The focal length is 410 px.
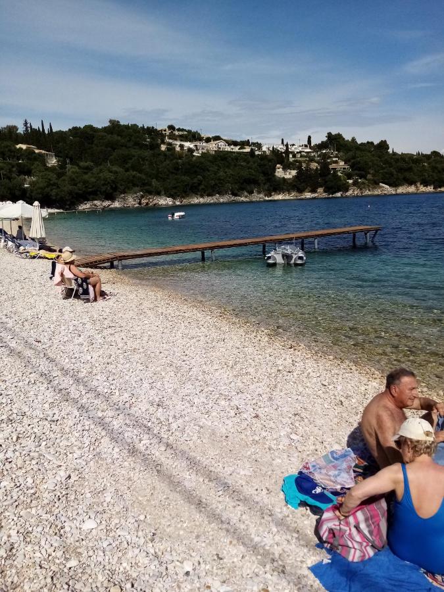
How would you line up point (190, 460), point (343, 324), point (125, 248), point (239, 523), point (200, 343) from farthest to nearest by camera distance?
point (125, 248) → point (343, 324) → point (200, 343) → point (190, 460) → point (239, 523)

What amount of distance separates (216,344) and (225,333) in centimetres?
111

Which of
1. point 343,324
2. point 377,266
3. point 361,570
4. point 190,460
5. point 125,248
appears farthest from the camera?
point 125,248

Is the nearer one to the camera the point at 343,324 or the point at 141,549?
the point at 141,549

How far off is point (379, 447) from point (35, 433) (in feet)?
16.3

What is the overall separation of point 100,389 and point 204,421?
2331mm

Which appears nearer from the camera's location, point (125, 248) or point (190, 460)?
point (190, 460)

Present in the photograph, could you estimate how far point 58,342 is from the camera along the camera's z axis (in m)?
10.5

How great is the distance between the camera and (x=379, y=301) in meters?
16.3

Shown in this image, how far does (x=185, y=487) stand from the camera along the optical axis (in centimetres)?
521

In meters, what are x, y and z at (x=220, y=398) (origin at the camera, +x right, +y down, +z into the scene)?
(-0.02, 1.89, 7.64)

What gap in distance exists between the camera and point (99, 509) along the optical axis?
4.79 m

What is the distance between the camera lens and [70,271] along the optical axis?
49.6ft

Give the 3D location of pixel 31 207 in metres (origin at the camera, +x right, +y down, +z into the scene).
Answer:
(-11.92, -5.55, 25.91)

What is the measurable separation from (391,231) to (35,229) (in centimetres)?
3766

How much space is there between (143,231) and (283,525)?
169ft

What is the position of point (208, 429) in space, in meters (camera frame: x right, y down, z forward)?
(-0.22, 2.13, 6.57)

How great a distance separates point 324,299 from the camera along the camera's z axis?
1672 cm

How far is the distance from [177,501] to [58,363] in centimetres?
528

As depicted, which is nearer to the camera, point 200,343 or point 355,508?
point 355,508

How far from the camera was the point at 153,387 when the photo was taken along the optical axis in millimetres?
8070

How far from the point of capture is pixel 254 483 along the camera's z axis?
5.27 metres

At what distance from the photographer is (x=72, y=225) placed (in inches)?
2518
